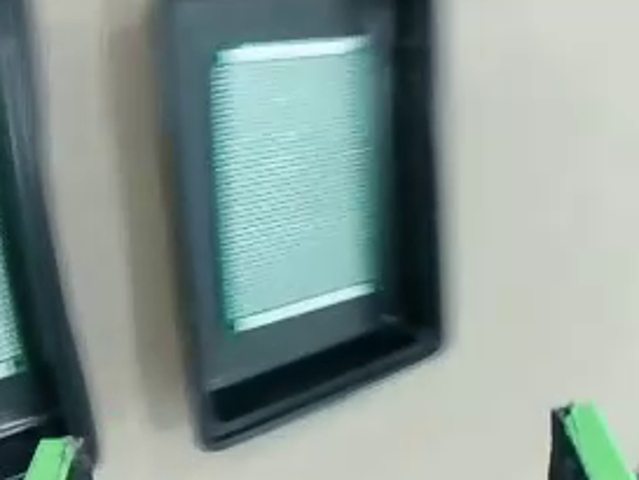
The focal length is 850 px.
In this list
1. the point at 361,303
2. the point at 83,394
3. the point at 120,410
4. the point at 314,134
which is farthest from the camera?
the point at 361,303

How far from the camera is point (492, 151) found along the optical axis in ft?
1.452

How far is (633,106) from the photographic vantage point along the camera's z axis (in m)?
0.523

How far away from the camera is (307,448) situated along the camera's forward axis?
39.8cm

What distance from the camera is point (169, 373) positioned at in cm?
34.3

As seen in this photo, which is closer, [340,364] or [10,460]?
[10,460]

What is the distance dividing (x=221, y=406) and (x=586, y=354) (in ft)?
0.968

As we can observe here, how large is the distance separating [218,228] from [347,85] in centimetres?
9.0

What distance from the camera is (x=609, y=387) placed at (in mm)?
571

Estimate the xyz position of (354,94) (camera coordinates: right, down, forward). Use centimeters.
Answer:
(1.6, -6.5, 37.8)

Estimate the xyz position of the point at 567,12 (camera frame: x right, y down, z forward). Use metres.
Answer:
(0.144, -0.131, 0.464)

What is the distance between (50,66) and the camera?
0.942 feet

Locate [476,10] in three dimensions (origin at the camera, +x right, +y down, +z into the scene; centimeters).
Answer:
(8.0, -11.7, 41.6)

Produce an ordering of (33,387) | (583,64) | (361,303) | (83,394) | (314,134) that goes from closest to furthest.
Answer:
(83,394) < (33,387) < (314,134) < (361,303) < (583,64)

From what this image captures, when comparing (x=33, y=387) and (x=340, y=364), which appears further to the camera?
(x=340, y=364)

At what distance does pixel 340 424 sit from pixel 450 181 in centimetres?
13.4

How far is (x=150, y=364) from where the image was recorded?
336mm

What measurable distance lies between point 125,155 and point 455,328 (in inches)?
8.50

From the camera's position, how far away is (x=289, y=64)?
351 mm

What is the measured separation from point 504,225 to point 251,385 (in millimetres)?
181

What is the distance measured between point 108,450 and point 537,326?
0.908 feet

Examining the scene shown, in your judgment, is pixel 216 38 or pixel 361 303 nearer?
pixel 216 38

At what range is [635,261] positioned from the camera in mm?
560
